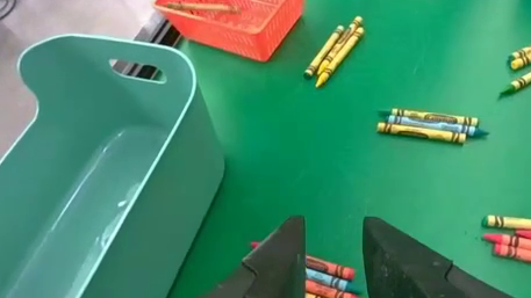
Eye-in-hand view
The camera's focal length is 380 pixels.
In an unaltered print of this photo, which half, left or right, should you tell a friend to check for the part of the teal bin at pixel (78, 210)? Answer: left
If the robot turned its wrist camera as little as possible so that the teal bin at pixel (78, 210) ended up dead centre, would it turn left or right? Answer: left
